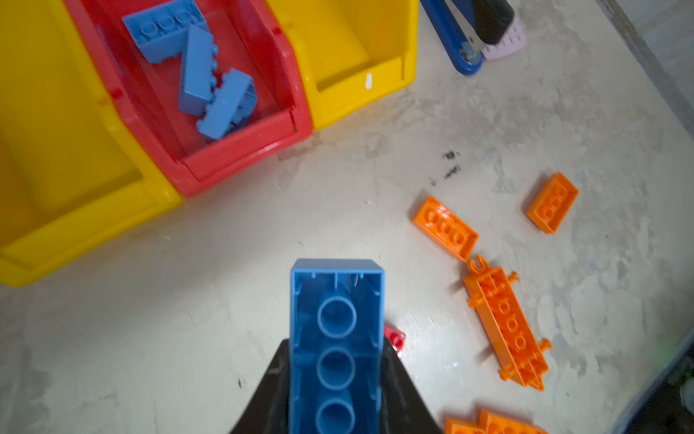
Prompt: If a function returns true when its first argument is farther from the camera, does `check(the blue brick at pixel x=338, y=288, the orange brick at pixel x=439, y=223)` return true?
Response: no

Prompt: A robot reported the orange brick at pixel x=439, y=223 as the less distant object compared with the blue brick at pixel x=338, y=288. Was that report accurate?
Response: no

